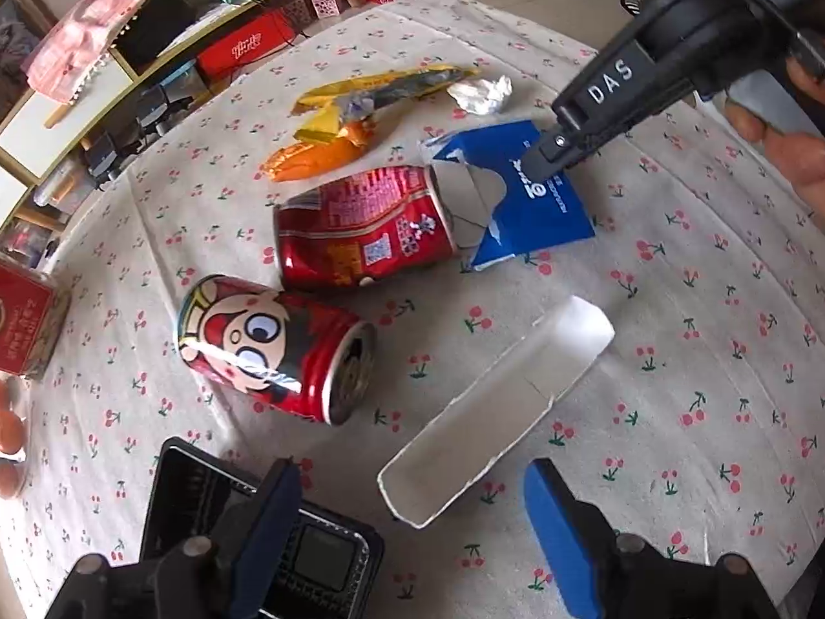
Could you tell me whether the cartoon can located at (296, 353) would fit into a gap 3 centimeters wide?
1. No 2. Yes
1.
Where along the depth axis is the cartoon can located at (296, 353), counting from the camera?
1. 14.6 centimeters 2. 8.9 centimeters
1.
